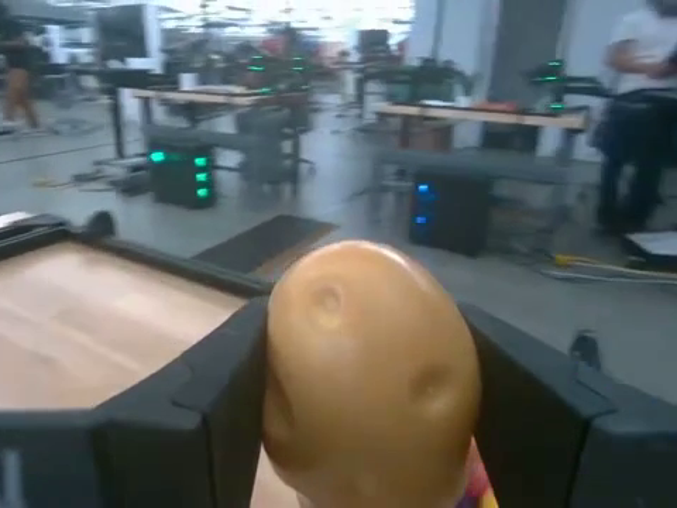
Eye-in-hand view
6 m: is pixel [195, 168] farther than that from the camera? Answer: no
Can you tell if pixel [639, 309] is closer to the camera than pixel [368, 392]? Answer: no
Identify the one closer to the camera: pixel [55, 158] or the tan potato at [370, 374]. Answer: the tan potato at [370, 374]
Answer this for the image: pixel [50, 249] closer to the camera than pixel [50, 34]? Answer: yes
